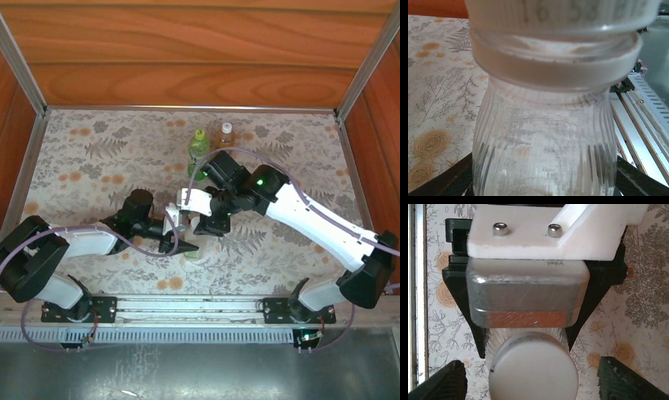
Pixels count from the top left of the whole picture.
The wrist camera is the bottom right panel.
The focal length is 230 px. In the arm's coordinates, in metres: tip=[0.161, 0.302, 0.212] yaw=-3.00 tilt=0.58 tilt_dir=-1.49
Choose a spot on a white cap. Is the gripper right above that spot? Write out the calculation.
White cap: pixel (533, 381)
Where the gripper would land: (532, 369)
Offset right in the image ≈ 0.000 m
Offset up in the image ≈ -0.005 m
Image right, in the arm's axes = (cos(yaw), sin(yaw)) = (cos(-3.00), sin(-3.00)) = (-0.990, -0.141)
Image up, in the arm's axes = (-sin(yaw), cos(yaw)) = (0.141, -0.990)
Move = offset right * image right + offset up * image up = 0.000 * (-0.990, -0.141) + (-0.005) * (0.141, -0.990) = (-0.001, 0.005) m
Goal = tip + move = (0.161, 0.302) + (-0.001, 0.005) = (0.160, 0.307) m
Length of the move = sqrt((-0.001)^2 + 0.005^2) = 0.005 m
Lined up (within 0.02 m)? 0.005 < 0.02, so yes
